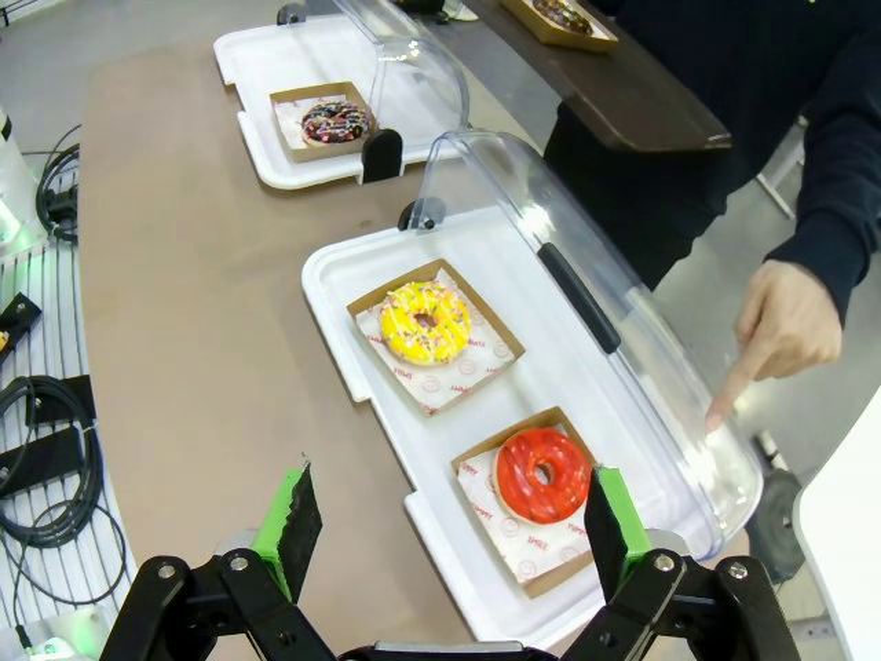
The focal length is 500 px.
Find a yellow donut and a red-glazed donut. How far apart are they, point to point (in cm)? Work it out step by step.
Yellow donut: at (423, 316), depth ≈ 50.9 cm
Red-glazed donut: at (533, 457), depth ≈ 44.6 cm
Gap across the image ≈ 16.9 cm
Depth gap = 50.9 - 44.6 = 6.3 cm
Total distance = √(gap across the image² + depth gap²) = √(16.9² + 6.3²) = 18.0 cm
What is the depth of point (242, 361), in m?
0.477
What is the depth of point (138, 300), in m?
0.483
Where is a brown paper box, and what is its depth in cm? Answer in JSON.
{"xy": [548, 33], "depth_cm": 50.3}
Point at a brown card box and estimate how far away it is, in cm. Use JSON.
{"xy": [548, 419], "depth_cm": 48.3}
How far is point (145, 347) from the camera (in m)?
0.459
